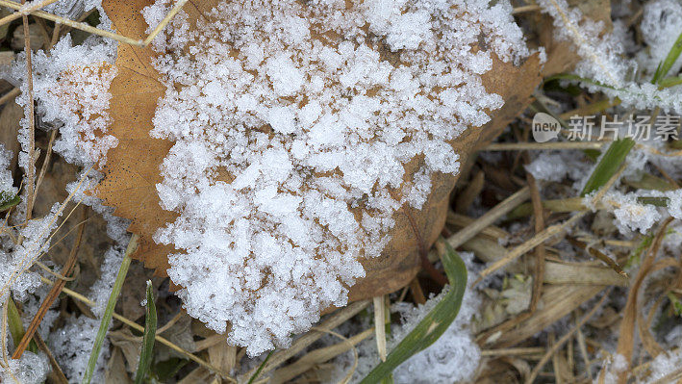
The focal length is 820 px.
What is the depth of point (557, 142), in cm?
12.1
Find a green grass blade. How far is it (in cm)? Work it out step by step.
Position in the image: (608, 165)
Edge pixels: (582, 196), (629, 139)
Size in pixels = √((629 − 582)² + (196 − 139)²) = 74 px
Physical size ≈ 1.0 cm
Depth = focal length × physical size ÷ size in pixels = 820 × 1.0 ÷ 74 = 11.1 cm
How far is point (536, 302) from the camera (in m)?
0.118
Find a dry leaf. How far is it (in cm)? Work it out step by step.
Position in the image: (149, 152)
Edge pixels: (111, 125), (453, 179)
Size in pixels = √((453 − 111)² + (179 − 125)²) = 346 px
Physical size ≈ 4.1 cm
Depth = focal length × physical size ÷ size in pixels = 820 × 4.1 ÷ 346 = 9.7 cm
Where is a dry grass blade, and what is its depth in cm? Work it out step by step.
Position in the image: (530, 244)
Edge pixels: (471, 285), (587, 212)
Size in pixels = √((587 − 471)² + (285 − 212)²) = 137 px
Physical size ≈ 1.9 cm
Depth = focal length × physical size ÷ size in pixels = 820 × 1.9 ÷ 137 = 11.4 cm
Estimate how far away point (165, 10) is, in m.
0.097
